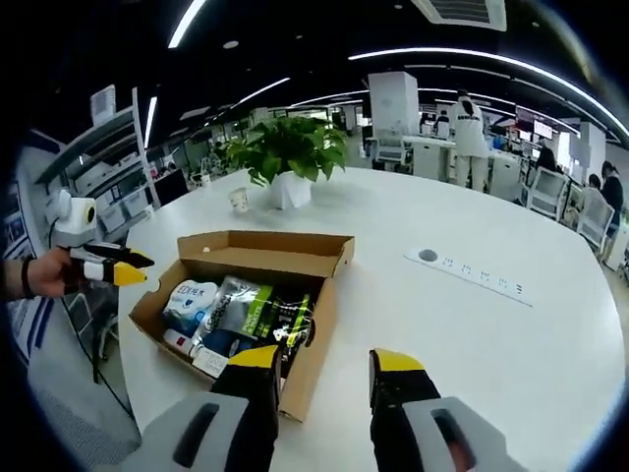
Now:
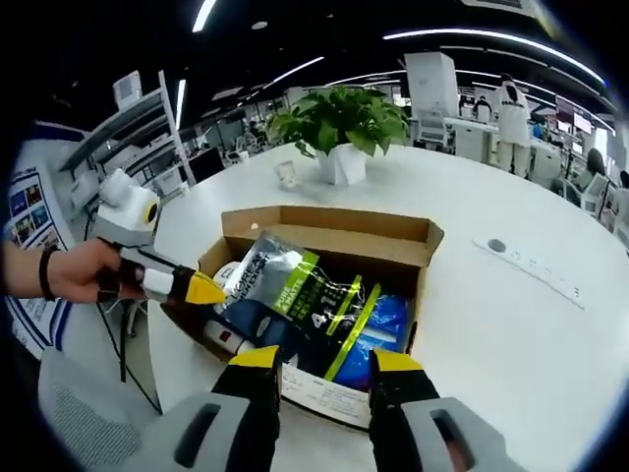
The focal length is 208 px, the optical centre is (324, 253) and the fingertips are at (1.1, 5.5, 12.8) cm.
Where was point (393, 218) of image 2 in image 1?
[319, 237]
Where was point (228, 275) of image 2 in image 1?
[183, 291]
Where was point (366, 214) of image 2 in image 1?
[297, 236]
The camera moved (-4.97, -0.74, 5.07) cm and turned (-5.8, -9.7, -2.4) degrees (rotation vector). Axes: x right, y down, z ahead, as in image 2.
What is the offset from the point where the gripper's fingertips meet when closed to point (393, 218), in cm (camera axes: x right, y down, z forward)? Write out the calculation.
Match in image 1: (319, 237)
Lens distortion: too large to triangulate
Depth: about 32.8 cm
Right of the camera: about 11.4 cm
Down from the camera: about -5.8 cm
Offset = (right, down, depth) - fingertips = (11.4, -5.8, 32.8) - (1.1, 5.5, 12.8) = (10.3, -11.3, 20.0) cm
Would closing now pinch that exact spot? no
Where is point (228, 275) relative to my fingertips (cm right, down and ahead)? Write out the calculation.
Match in image 1: (183, 291)
Lens distortion: too large to triangulate
Depth: about 26.6 cm
Right of the camera: about -13.4 cm
Down from the camera: about 3.1 cm
Offset = (right, down, depth) - fingertips = (-13.4, 3.1, 26.6) - (1.1, 5.5, 12.8) = (-14.5, -2.4, 13.8) cm
Would closing now pinch that exact spot? no
